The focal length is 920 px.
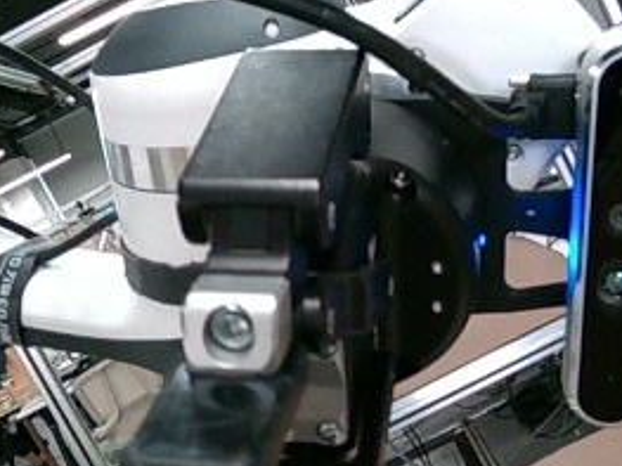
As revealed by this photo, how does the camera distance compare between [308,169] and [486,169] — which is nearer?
[308,169]

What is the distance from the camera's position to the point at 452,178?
199mm

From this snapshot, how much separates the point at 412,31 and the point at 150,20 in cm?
7.6

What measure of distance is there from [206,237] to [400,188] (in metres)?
0.059

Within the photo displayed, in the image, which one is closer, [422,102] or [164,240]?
[422,102]

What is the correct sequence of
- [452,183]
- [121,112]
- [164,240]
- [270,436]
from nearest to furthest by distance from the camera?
[270,436] → [452,183] → [121,112] → [164,240]

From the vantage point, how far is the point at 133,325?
0.359 metres

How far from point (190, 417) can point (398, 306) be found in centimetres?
7.7

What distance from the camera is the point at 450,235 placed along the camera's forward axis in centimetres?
19.6

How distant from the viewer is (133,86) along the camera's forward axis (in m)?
0.251

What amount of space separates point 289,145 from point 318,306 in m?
0.027

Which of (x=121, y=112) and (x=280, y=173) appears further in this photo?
(x=121, y=112)

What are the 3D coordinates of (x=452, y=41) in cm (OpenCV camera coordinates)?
(3.4, -4.5, 22.0)

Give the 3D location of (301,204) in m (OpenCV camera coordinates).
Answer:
(-0.001, -0.004, 0.139)

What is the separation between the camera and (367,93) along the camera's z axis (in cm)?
18.7

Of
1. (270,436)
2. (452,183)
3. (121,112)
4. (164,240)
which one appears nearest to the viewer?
(270,436)

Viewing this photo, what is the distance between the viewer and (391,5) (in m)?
0.244

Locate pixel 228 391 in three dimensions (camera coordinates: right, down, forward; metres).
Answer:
(-0.012, 0.023, 0.132)

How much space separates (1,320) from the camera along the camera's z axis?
376mm

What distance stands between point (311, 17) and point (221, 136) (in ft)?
0.154

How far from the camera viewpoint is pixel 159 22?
0.254m

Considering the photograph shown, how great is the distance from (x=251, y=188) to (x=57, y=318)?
25.0 centimetres

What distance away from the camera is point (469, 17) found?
0.221 m
